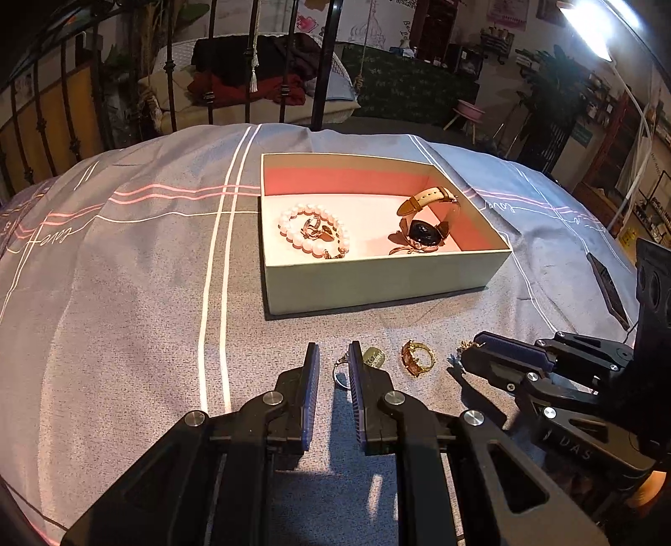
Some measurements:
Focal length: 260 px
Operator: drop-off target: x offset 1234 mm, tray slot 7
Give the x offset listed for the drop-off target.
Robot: 1234 mm
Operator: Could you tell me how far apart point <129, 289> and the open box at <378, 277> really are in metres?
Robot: 0.18 meters.
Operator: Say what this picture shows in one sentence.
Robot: Black grippers reach over a cloth-covered surface where some rings lie in front of an open box of jewelry, with a cluttered room behind.
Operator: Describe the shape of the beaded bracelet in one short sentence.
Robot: It is laid out in a round loop.
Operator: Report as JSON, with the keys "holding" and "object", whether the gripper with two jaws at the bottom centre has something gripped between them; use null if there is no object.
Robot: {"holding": false, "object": null}
